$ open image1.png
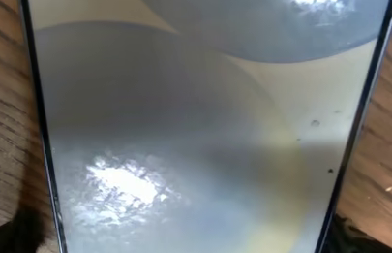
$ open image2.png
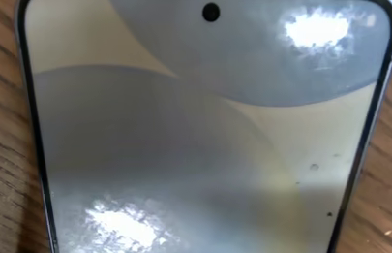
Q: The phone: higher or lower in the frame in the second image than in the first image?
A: lower
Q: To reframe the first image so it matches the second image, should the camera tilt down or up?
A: up
